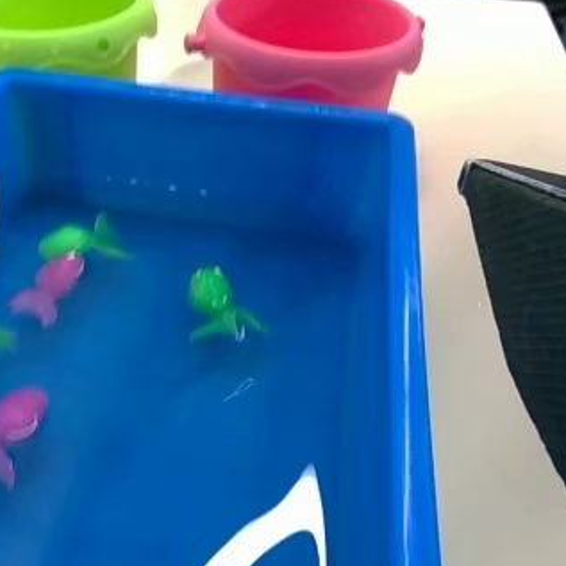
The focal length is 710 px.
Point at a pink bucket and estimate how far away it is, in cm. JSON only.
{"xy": [332, 58], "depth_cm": 33.4}
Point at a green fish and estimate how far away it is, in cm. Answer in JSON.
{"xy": [72, 240], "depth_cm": 32.7}
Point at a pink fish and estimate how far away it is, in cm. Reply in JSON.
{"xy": [56, 279], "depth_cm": 30.6}
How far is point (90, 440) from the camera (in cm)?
24.7
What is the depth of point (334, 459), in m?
0.242
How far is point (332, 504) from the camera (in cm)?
22.9
